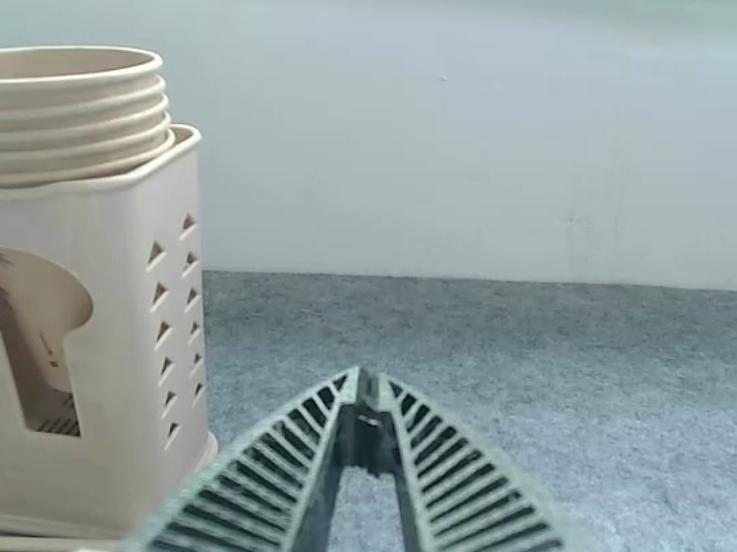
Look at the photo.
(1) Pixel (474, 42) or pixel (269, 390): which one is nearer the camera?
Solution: Pixel (269, 390), by the look of it.
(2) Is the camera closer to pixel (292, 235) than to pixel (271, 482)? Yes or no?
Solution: No
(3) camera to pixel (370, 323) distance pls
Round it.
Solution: Around 43 centimetres.
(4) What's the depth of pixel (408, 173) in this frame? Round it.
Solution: About 46 centimetres from the camera.
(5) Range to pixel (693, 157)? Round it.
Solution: 45 centimetres or so.
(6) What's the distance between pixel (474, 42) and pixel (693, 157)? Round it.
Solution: It's about 19 centimetres.
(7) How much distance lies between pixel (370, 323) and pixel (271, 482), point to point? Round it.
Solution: The distance is about 33 centimetres.
